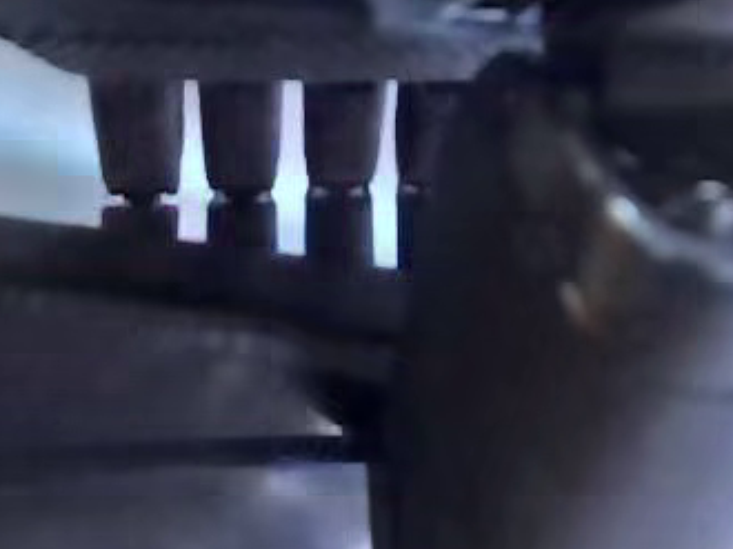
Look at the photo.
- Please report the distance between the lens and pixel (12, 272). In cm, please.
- 7.9 centimetres
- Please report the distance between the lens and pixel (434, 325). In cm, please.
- 6.8 centimetres
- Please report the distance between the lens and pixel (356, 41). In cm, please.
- 6.3 centimetres
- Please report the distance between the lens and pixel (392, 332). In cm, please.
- 8.4 centimetres
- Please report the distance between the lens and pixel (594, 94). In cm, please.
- 5.2 centimetres
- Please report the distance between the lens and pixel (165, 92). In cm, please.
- 11.2 centimetres
